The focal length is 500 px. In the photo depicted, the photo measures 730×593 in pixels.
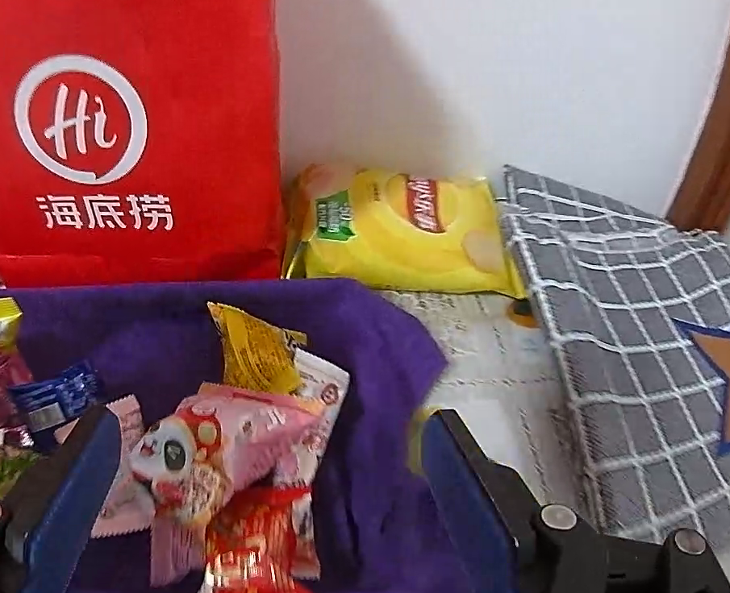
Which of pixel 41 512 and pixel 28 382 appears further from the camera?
pixel 28 382

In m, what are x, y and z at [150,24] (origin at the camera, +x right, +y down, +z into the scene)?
(-0.097, -0.131, 0.195)

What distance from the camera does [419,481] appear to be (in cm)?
23.9

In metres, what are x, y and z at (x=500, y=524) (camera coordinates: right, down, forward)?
(0.025, 0.039, 0.077)

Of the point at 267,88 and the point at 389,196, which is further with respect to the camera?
the point at 389,196

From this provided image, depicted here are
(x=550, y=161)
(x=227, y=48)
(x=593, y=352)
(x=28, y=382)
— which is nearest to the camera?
(x=227, y=48)

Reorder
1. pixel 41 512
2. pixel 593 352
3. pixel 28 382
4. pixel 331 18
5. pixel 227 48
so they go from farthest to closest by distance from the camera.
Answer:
pixel 331 18
pixel 593 352
pixel 28 382
pixel 227 48
pixel 41 512

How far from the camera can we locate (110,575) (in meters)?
0.207

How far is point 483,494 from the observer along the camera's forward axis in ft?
0.279

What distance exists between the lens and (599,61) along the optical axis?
37.7cm

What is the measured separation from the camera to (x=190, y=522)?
0.604 feet

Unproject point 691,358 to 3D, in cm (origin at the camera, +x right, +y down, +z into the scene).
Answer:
(27.1, 5.0, 34.2)

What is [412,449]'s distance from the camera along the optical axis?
0.264 meters

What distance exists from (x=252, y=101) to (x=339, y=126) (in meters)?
0.170

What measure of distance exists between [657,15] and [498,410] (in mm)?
376

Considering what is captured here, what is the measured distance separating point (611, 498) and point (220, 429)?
21.9 centimetres

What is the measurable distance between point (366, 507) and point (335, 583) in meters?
0.043

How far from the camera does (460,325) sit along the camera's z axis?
0.358 metres

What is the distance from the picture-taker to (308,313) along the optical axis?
1.063ft

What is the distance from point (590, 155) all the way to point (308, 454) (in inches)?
15.41

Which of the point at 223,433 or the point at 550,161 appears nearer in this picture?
the point at 223,433

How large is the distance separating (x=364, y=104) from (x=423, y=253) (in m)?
0.133

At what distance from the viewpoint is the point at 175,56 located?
210 mm
